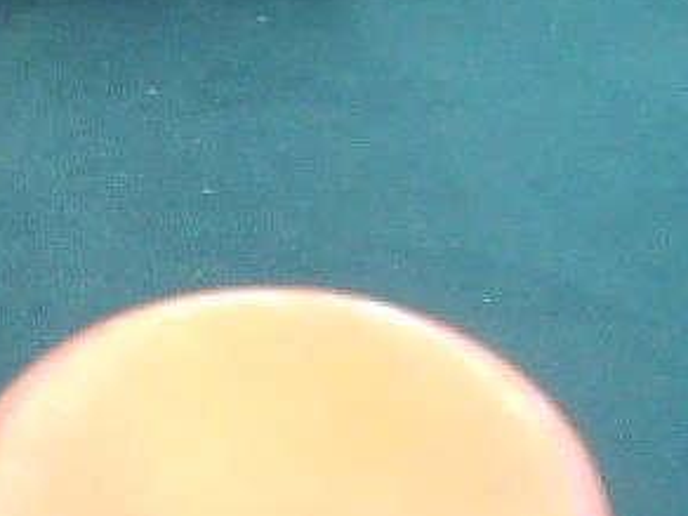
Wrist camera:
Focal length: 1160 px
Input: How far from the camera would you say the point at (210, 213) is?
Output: ~25.8 inches
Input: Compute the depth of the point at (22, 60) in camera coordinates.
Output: ~30.5 inches
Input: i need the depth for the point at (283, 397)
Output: ~3.7 inches
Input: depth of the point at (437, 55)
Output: ~32.3 inches
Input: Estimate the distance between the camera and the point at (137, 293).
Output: ~22.6 inches
